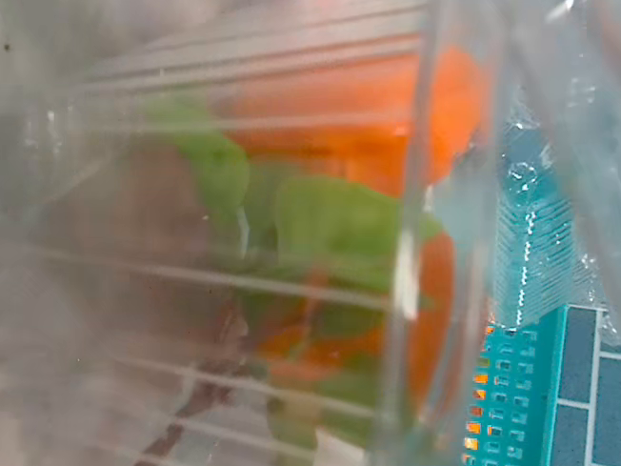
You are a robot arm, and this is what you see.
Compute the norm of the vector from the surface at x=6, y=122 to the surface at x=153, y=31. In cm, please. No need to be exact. Roughly 5 centimeters.
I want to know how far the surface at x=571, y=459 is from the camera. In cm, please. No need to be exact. Its depth is about 75 centimeters.
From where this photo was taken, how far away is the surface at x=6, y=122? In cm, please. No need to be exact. The depth is 10 centimeters.
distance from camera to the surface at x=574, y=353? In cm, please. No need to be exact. 80 centimeters from the camera.
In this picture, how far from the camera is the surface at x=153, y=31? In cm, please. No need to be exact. 14 centimeters or so.
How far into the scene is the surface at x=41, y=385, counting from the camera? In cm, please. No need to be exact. The depth is 11 centimeters.
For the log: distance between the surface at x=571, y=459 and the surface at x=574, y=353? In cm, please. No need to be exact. About 12 centimeters, straight-line.
